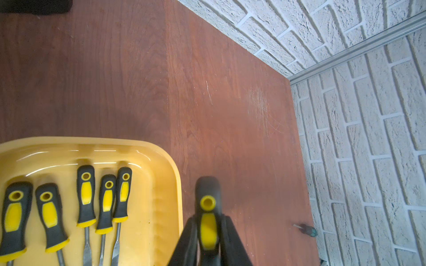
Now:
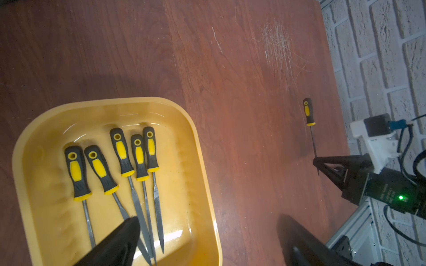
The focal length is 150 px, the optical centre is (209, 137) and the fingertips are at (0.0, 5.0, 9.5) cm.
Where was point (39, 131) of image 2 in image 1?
out of view
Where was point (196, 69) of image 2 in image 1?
[186, 115]
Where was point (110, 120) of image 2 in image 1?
[81, 155]
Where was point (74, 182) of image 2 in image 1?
[4, 233]
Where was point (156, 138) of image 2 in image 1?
[132, 182]
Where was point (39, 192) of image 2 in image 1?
out of view
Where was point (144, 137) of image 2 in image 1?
[118, 180]
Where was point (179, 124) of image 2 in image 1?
[162, 170]
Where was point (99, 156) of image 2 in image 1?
[54, 199]
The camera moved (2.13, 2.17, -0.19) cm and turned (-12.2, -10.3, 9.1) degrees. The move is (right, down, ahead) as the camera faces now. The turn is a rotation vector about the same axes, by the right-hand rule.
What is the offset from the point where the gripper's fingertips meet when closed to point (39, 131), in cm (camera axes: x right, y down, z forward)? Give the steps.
In image 1: out of view, so can't triangulate
Depth ≈ 13.5 cm
Right of the camera ≈ -15.5 cm
Down from the camera ≈ -0.5 cm
Offset = (right, down, depth) - fingertips = (-15.5, -0.5, 13.5) - (0.0, 5.0, 9.5) = (-15.5, -5.5, 4.0) cm
Between the fingers? no
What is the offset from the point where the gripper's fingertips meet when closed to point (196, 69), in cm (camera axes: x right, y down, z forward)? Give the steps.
In image 1: (186, 115)
Lens distortion: small, but non-square pixels can throw off triangulation
Depth ≈ 28.5 cm
Right of the camera ≈ -2.5 cm
Down from the camera ≈ -12.1 cm
Offset = (right, down, depth) - fingertips = (-2.5, -12.1, 28.5) - (0.0, 5.0, 9.5) = (-2.5, -17.1, 19.0) cm
Between the fingers? no
